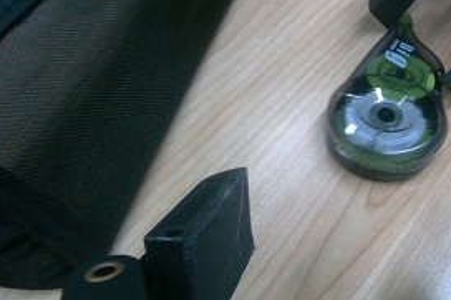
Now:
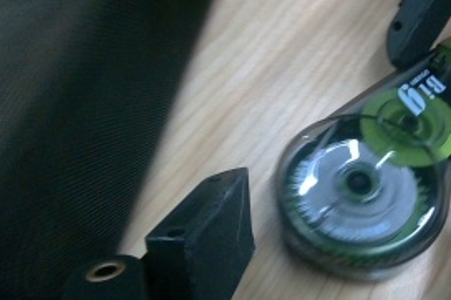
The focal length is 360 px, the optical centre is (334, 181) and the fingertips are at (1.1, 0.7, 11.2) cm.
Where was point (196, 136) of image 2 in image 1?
[199, 123]
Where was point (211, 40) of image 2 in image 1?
[218, 50]
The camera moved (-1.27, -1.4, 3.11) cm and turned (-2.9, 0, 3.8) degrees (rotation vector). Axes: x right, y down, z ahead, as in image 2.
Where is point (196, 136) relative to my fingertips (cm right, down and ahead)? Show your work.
In image 1: (199, 123)
Lens distortion: small
With the camera's turn undone = (199, 123) rotated by (2.9, 0, -3.8) degrees = (194, 113)
Parallax in y = 113 - 136 = -23 px
Pixels from centre = 113 - 181 = -68 px
Depth = (focal length * move down - pixels from centre * move ahead) / parallax = (360 * (-1.4) - (-68) * 3.11) / (-23) = (-504 - (-211.48)) / (-23) = -292.52 / (-23) = 12.7 cm
Right of the camera = (x - centre x) * depth / focal length = (196 - 334) * 12.7 / 360 = -4.9 cm
Down from the camera = (y - centre y) * depth / focal length = (136 - 181) * 12.7 / 360 = -1.6 cm
Offset = (right, down, depth) - fingertips = (-4.9, -1.6, 12.7) - (1.1, 0.7, 11.2) = (-6.0, -2.3, 1.5) cm
Between the fingers? no
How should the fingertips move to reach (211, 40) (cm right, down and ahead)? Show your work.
In image 1: (218, 50)
Lens distortion: small
With the camera's turn undone = (218, 50) rotated by (2.9, 0, -3.8) degrees = (207, 37)
Parallax in x = 207 - 211 = -4 px, too small to triangulate
Depth by eye ~ 14.7 cm
Right of the camera = (x - centre x) * depth / focal length = (211 - 334) * 14.7 / 360 = -5.0 cm
Down from the camera = (y - centre y) * depth / focal length = (40 - 181) * 14.7 / 360 = -5.8 cm
Offset = (right, down, depth) - fingertips = (-5.0, -5.8, 14.7) - (1.1, 0.7, 11.2) = (-6.1, -6.5, 3.5) cm
Between the fingers? no
